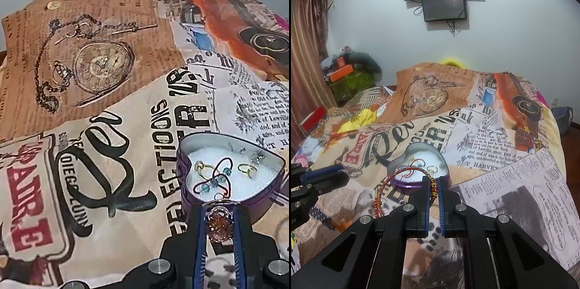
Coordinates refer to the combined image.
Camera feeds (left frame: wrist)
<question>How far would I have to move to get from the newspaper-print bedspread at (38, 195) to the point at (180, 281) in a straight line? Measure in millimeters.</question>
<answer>Straight line: 215 mm.</answer>
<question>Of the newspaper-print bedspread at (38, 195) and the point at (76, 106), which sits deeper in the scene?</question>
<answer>The point at (76, 106), I'd say.</answer>
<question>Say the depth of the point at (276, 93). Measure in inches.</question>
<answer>Around 14.0 in.</answer>
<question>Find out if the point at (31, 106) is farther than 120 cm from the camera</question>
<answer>no</answer>
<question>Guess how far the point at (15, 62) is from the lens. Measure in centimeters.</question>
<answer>56.2 cm, roughly.</answer>
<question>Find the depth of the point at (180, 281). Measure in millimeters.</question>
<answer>It's 75 mm away.</answer>
